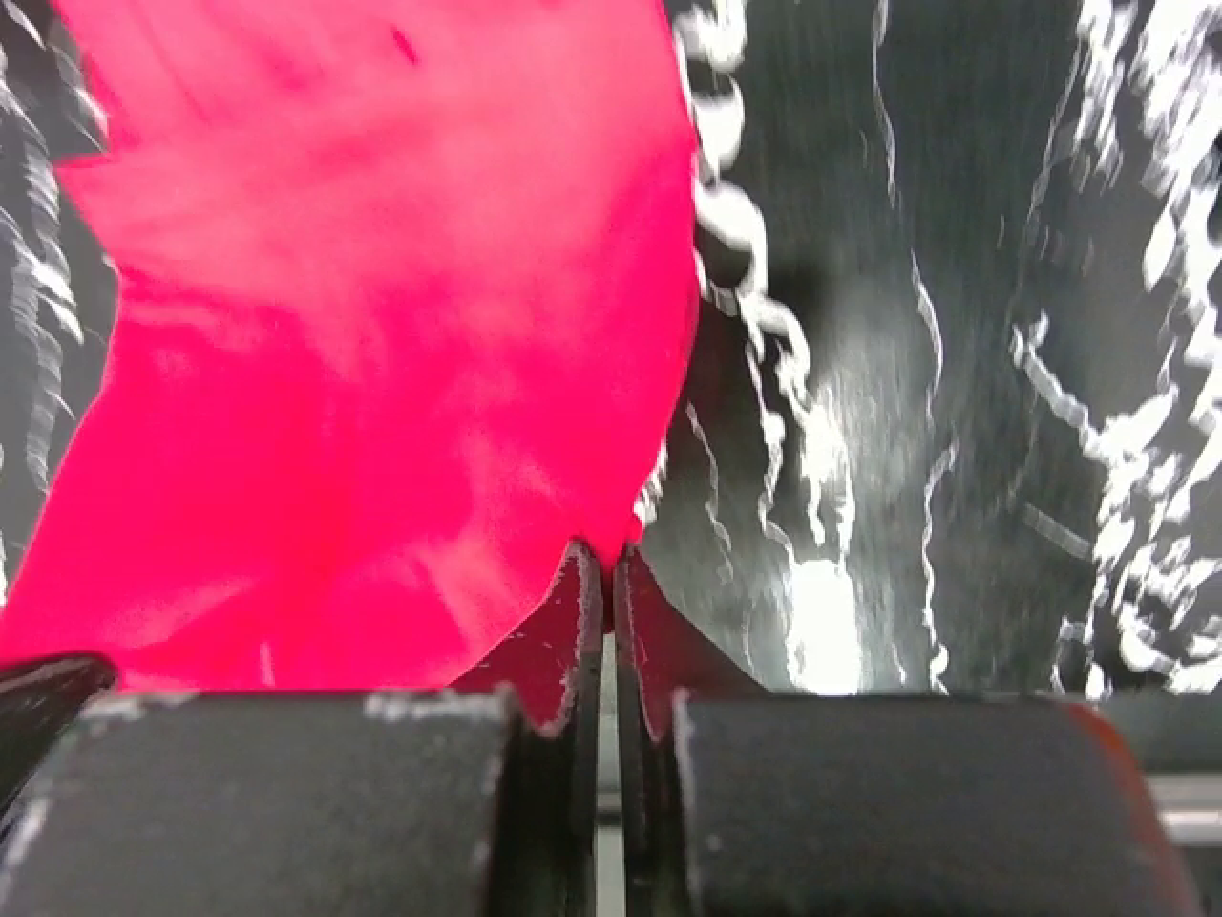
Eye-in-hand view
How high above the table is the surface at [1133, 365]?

0.0 centimetres

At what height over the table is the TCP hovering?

11.5 centimetres

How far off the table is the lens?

25.6 centimetres

